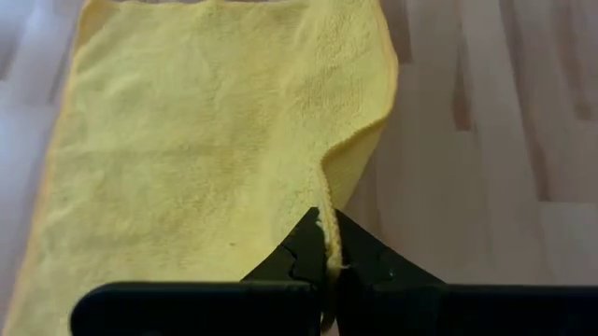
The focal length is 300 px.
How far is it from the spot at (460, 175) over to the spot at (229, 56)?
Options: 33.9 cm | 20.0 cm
20.0 cm
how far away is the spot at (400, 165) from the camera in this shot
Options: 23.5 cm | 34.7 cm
23.5 cm
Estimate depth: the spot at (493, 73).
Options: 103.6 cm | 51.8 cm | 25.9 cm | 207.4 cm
25.9 cm
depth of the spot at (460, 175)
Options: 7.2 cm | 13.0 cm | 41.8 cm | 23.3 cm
23.3 cm
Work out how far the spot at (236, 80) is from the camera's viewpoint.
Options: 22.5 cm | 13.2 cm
22.5 cm
